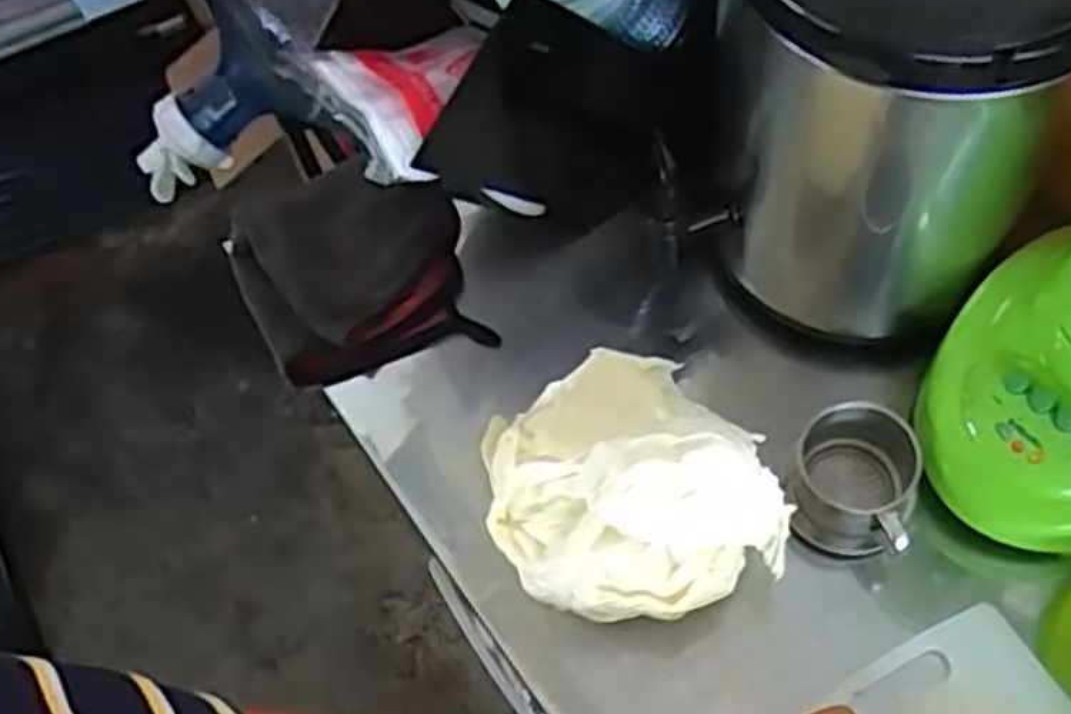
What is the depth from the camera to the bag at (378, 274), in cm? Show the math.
Edges: (238, 290), (460, 217)
True size across the view ≈ 16.5 cm
Size in the image = √((460 - 238)² + (290 - 217)²) = 234 px
Focal length ≈ 990 px
Distance = focal length · true size / size in the image = 990 · 16.5 / 234 = 69.8 cm
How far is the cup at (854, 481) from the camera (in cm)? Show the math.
Edges: (854, 402), (854, 560)
True size across the view ≈ 10.1 cm
Size in the image = 560 - 402 = 158 px
Distance = focal length · true size / size in the image = 990 · 10.1 / 158 = 63.3 cm
